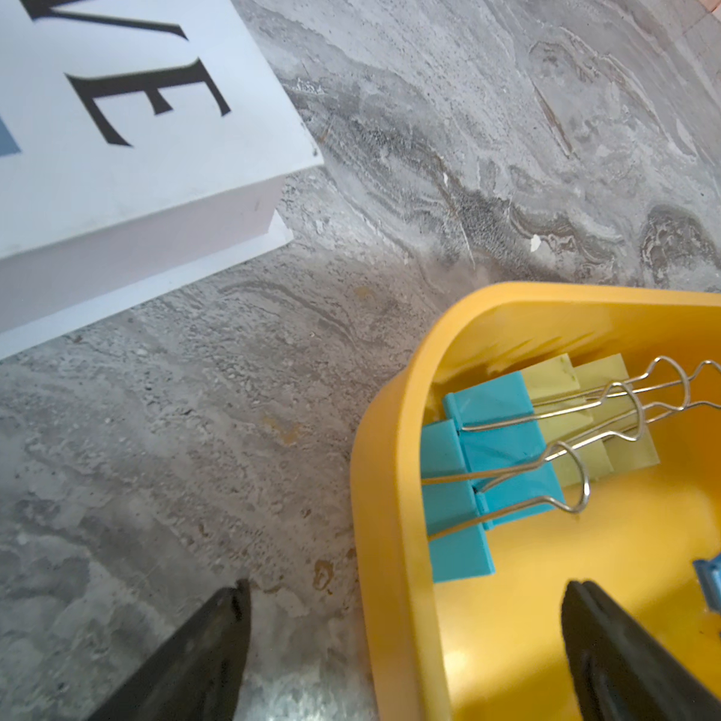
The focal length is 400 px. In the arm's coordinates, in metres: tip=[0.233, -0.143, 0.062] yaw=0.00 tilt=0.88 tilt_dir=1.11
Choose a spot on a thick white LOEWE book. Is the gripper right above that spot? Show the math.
Thick white LOEWE book: pixel (74, 146)
Spot straight below the gripper: (410, 592)
Error right in the picture ≈ -0.081 m
Error up in the picture ≈ 0.088 m
Picture right, in the arm's axes = (cos(yaw), sin(yaw)) = (cos(0.00), sin(0.00)) = (1.000, 0.000)
Picture up, in the arm's axes = (-sin(yaw), cos(yaw)) = (0.000, 1.000)
Move = error right × picture right + error up × picture up = -0.081 × (1.000, 0.000) + 0.088 × (0.000, 1.000) = (-0.081, 0.088) m
New position = tip + move = (0.233, -0.143) + (-0.081, 0.088) = (0.152, -0.055) m
Length of the move = √((-0.081)² + 0.088²) = 0.120 m
Lined up (within 0.02 m)? 0.120 ≥ 0.02, so no
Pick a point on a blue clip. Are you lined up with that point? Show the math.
Blue clip: pixel (459, 554)
Spot straight below the gripper: (410, 592)
Error right in the picture ≈ 0.033 m
Error up in the picture ≈ 0.002 m
Picture right, in the arm's axes = (cos(yaw), sin(yaw)) = (cos(0.00), sin(0.00)) = (1.000, 0.000)
Picture up, in the arm's axes = (-sin(yaw), cos(yaw)) = (0.000, 1.000)
Move = error right × picture right + error up × picture up = 0.033 × (1.000, 0.000) + 0.002 × (0.000, 1.000) = (0.033, 0.002) m
New position = tip + move = (0.233, -0.143) + (0.033, 0.002) = (0.266, -0.141) m
Length of the move = √(0.033² + 0.002²) = 0.033 m
Lined up (within 0.02 m)? 0.033 ≥ 0.02, so no
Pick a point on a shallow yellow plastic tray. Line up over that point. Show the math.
Shallow yellow plastic tray: pixel (467, 652)
Spot straight below the gripper: (410, 592)
Error right in the picture ≈ 0.047 m
Error up in the picture ≈ -0.031 m
Picture right, in the arm's axes = (cos(yaw), sin(yaw)) = (cos(0.00), sin(0.00)) = (1.000, 0.000)
Picture up, in the arm's axes = (-sin(yaw), cos(yaw)) = (0.000, 1.000)
Move = error right × picture right + error up × picture up = 0.047 × (1.000, 0.000) + (-0.031) × (0.000, 1.000) = (0.047, -0.031) m
New position = tip + move = (0.233, -0.143) + (0.047, -0.031) = (0.280, -0.174) m
Length of the move = √(0.047² + (-0.031)²) = 0.056 m
Lined up to begin with (within 0.02 m)? 0.056 ≥ 0.02, so no
